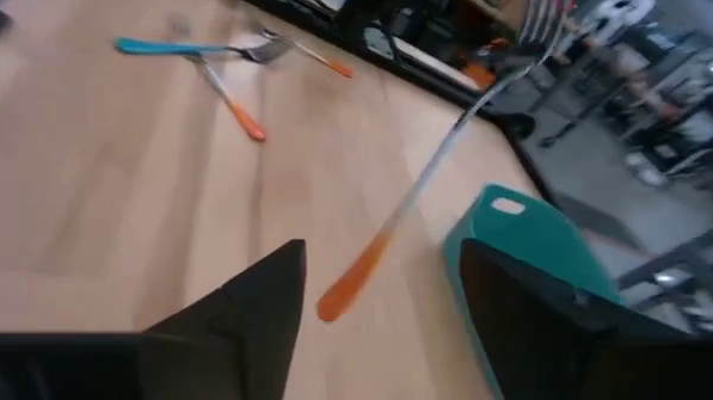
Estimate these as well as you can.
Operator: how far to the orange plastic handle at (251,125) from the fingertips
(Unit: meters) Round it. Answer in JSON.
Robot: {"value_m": 0.30}
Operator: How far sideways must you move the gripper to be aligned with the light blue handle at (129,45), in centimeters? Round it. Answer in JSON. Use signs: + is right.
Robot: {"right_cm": -22}
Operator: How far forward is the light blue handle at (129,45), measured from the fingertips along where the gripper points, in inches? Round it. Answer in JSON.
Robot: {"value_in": 11}
